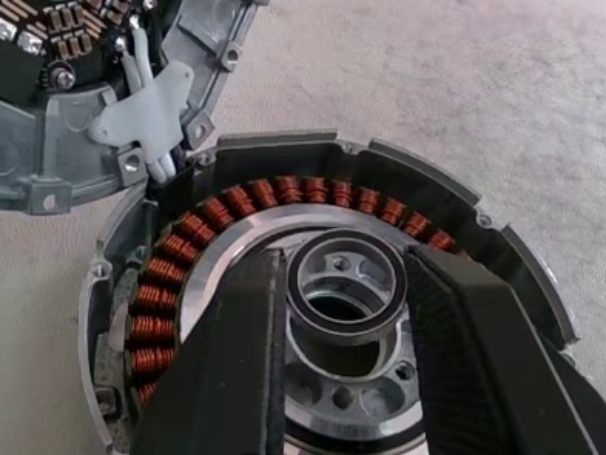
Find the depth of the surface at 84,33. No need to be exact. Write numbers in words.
Ninety-four millimetres
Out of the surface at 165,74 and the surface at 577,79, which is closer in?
The surface at 165,74
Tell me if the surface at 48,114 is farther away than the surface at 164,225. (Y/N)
N
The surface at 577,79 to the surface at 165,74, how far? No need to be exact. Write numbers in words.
One hundred sixty-five millimetres
